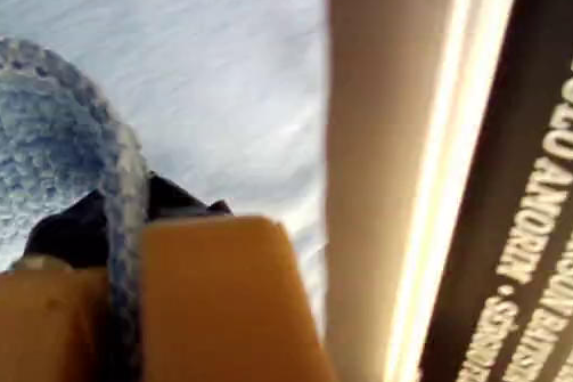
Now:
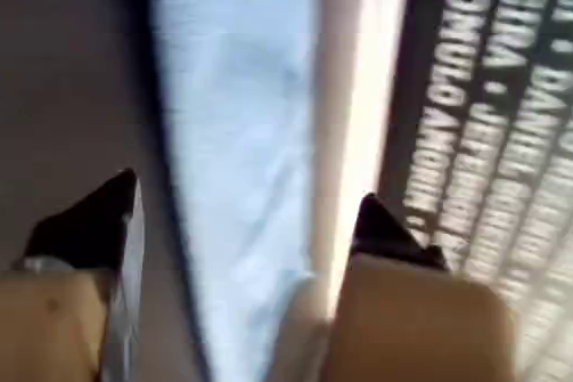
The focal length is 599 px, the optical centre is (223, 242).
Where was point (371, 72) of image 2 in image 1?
[448, 115]
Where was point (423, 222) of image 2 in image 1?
[517, 294]
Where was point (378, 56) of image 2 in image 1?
[459, 94]
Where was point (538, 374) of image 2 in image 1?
out of view
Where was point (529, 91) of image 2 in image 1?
out of view
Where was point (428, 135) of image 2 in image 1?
[532, 191]
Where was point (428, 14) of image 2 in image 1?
[543, 33]
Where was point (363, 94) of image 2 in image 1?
[435, 143]
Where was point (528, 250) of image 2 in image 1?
out of view
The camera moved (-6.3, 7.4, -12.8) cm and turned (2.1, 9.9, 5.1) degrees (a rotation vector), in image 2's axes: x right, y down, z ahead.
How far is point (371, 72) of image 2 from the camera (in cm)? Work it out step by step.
Match in image 1: (448, 115)
Lens distortion: small
With the camera's turn undone = (448, 115) rotated by (-2.1, -9.9, -5.1) degrees = (325, 129)
Disparity in y = 129 - 72 = 57 px
Pixels from centre = 129 - 242 = -113 px
Depth = (focal length * move down - pixels from centre * move ahead) / disparity = (599 * 7.4 - (-113) * (-12.8)) / 57 = (4432.6 - 1446.4) / 57 = 2986.2 / 57 = 52.4 cm
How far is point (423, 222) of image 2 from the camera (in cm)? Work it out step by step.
Match in image 1: (517, 294)
Lens distortion: small
With the camera's turn undone = (517, 294) rotated by (-2.1, -9.9, -5.1) degrees = (402, 292)
Disparity in y = 292 - 222 = 70 px
Pixels from centre = 292 - 242 = 50 px
Depth = (focal length * move down - pixels from centre * move ahead) / disparity = (599 * 7.4 - 50 * (-12.8)) / 70 = (4432.6 - (-640)) / 70 = 5072.6 / 70 = 72.5 cm
